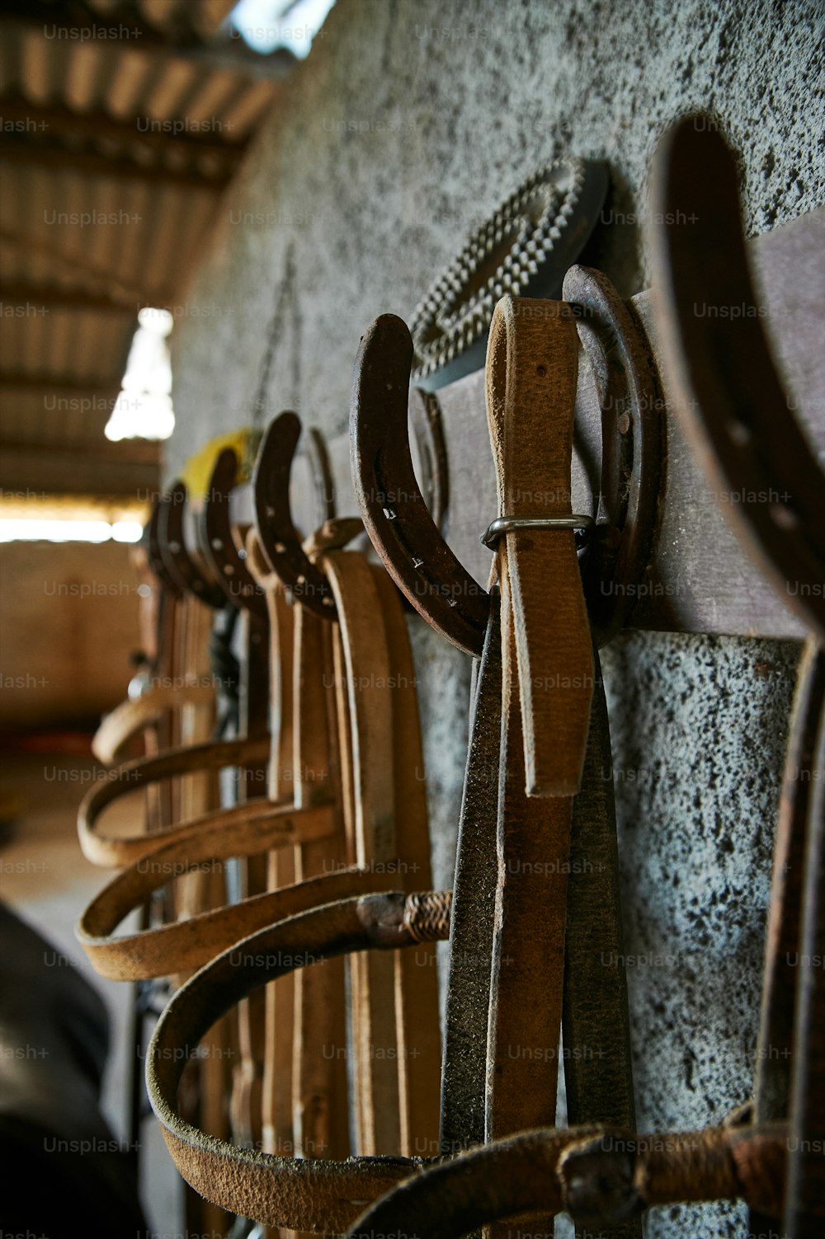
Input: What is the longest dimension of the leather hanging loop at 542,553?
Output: Roughly 17.1 cm.
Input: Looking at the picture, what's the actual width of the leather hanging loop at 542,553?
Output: Roughly 2.5 cm.
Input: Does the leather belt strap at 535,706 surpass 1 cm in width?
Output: Yes.
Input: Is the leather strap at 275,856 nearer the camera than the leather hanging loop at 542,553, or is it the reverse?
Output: The leather hanging loop.
